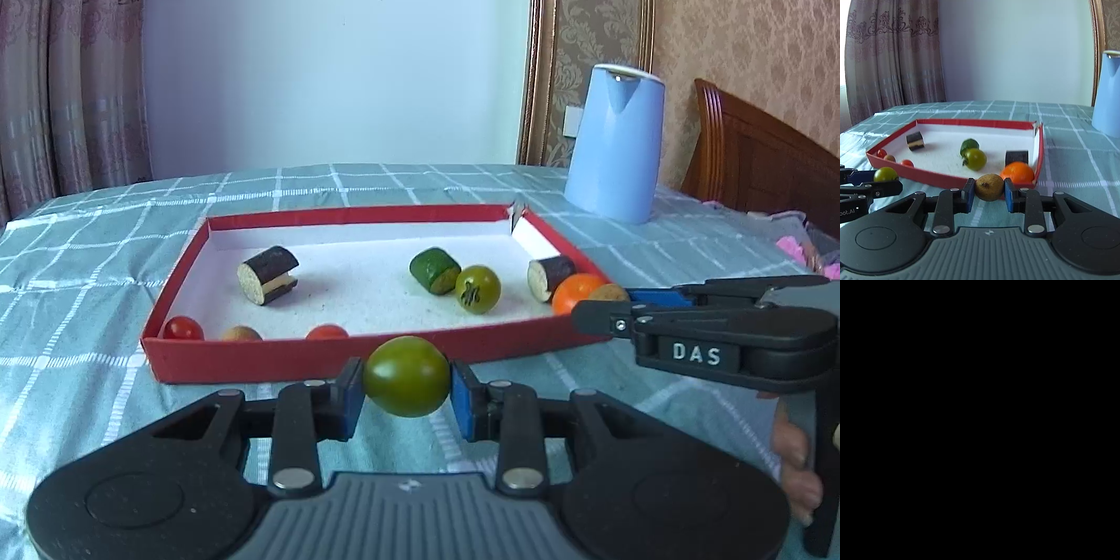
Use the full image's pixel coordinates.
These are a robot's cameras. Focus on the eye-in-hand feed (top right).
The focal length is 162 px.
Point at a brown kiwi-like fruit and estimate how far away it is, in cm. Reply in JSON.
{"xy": [989, 186], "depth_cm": 12.5}
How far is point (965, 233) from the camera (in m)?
0.055
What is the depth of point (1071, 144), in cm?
31.4
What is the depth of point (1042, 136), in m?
0.278
